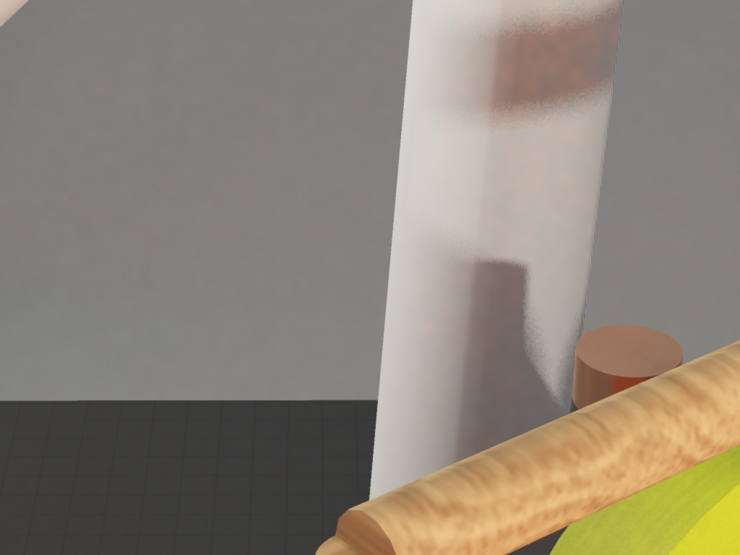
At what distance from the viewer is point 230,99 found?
11.580 ft

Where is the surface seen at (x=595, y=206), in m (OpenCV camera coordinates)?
(0.076, -0.024, 0.766)

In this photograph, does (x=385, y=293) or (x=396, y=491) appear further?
(x=385, y=293)

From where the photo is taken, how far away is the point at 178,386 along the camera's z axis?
2.750 meters

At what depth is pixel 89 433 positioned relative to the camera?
3.878 feet

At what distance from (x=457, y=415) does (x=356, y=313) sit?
214.9 cm

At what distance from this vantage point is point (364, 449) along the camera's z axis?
3.842 feet

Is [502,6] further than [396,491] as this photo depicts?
Yes

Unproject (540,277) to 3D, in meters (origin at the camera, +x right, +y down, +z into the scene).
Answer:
(0.057, 0.000, 0.754)

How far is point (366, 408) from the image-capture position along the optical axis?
1208 mm

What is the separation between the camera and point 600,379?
625 millimetres

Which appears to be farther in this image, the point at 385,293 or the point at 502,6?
the point at 385,293

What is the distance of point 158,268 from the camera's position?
3024mm

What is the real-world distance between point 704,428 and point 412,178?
0.332 metres

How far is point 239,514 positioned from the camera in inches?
43.97

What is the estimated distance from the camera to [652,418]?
1.406ft

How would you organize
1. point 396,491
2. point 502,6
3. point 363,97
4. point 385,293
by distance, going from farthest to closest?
1. point 363,97
2. point 385,293
3. point 502,6
4. point 396,491

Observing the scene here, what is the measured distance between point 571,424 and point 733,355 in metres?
0.043

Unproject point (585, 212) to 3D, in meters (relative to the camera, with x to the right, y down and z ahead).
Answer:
(0.072, -0.022, 0.758)

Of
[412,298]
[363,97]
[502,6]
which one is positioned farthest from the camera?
[363,97]

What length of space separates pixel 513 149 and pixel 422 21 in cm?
5.1

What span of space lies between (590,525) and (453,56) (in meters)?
0.286

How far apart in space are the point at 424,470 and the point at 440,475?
37.8cm
